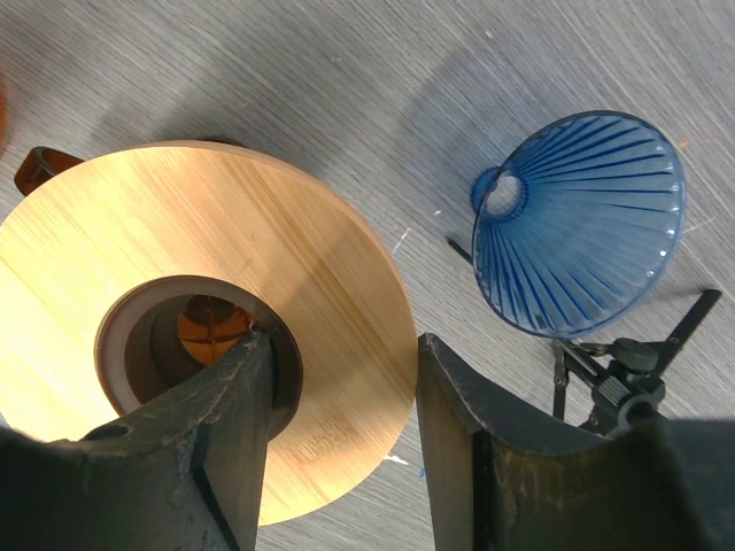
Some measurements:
the blue ribbed cone dripper @ 582,219 depth (from camera) - 0.246 metres.
est. distance the point at 28,359 to the blue ribbed cone dripper @ 582,219 - 0.234 metres.
closest between the point at 392,272 and the point at 570,264 - The point at 392,272.
